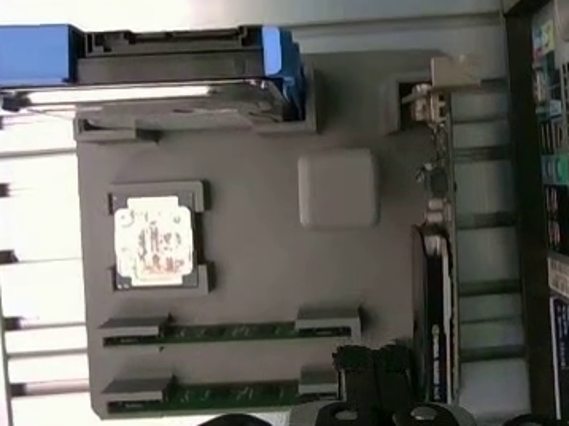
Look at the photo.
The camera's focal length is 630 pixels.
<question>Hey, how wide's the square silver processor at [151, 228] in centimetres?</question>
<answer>4.4 centimetres</answer>
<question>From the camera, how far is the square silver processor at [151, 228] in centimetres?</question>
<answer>34.8 centimetres</answer>
